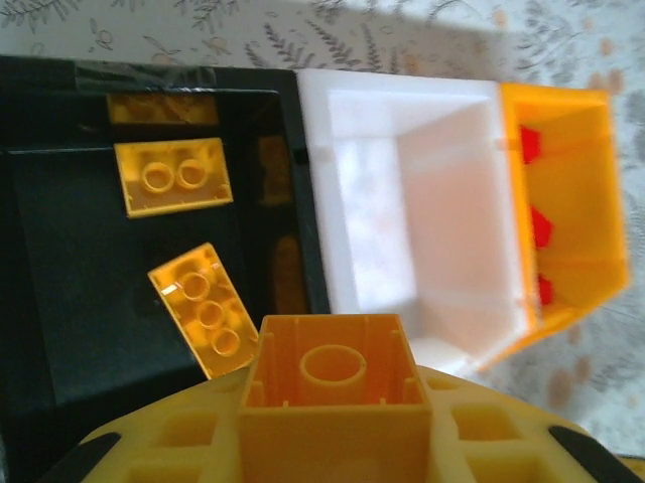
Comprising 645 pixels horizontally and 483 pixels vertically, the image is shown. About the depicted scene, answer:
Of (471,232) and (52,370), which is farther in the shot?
(471,232)

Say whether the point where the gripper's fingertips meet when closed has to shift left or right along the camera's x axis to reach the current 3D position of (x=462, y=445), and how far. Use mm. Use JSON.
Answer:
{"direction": "right", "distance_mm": 19}

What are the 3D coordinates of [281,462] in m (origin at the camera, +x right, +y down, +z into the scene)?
(-0.007, 0.036, 0.063)

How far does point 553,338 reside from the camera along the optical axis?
14.29 inches

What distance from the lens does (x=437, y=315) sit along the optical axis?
0.900 ft

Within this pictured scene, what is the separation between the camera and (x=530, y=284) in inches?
8.79

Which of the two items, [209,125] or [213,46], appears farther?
[213,46]

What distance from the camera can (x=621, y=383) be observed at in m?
0.418

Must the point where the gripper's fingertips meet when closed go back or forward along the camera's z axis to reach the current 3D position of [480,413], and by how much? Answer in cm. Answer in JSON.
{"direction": "back", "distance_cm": 2.4}

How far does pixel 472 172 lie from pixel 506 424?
7.24 inches

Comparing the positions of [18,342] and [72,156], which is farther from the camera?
[72,156]

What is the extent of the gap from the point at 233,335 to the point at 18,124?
0.410 ft

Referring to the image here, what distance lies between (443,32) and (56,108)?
0.276 metres

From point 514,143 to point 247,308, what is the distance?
0.174 meters

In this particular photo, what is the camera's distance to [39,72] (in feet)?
0.385

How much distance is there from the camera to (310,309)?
0.520 feet

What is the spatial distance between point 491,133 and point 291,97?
11.6 cm

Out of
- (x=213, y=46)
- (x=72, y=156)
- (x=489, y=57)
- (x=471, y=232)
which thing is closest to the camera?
(x=72, y=156)

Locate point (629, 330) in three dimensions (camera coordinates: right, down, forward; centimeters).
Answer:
(33.5, 9.8, 42.8)

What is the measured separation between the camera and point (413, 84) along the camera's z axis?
0.605ft

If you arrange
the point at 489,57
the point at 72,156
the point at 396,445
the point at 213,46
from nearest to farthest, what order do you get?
the point at 396,445 < the point at 72,156 < the point at 213,46 < the point at 489,57

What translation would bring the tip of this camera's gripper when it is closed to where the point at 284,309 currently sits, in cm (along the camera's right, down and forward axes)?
(-2.1, -0.3, 9.2)

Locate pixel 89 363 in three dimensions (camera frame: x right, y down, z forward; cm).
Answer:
(-11.2, 5.8, 18.4)

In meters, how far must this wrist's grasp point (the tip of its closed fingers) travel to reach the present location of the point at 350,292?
0.072

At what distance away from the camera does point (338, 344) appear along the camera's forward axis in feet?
0.288

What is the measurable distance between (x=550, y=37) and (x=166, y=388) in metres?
0.435

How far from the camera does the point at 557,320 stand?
0.942ft
